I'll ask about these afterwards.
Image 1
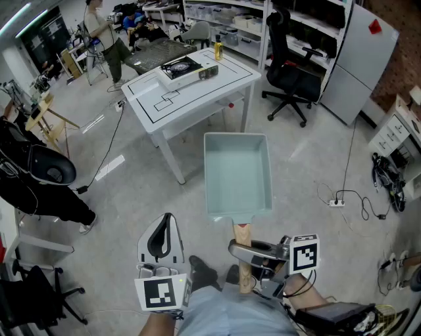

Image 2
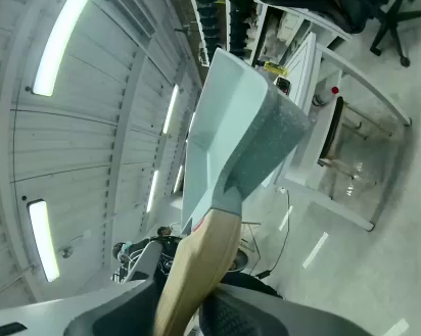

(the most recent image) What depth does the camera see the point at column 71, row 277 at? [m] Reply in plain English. Seen from the camera, the point at column 71, row 277 lies at a depth of 1.86 metres.
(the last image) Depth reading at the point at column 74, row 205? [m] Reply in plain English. The point at column 74, row 205 is at a depth of 1.97 metres.
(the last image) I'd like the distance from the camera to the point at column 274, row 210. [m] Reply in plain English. The distance between the lens and the point at column 274, row 210 is 2.64 metres.
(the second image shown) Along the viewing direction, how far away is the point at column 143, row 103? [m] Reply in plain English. The depth of the point at column 143, row 103 is 3.51 metres.
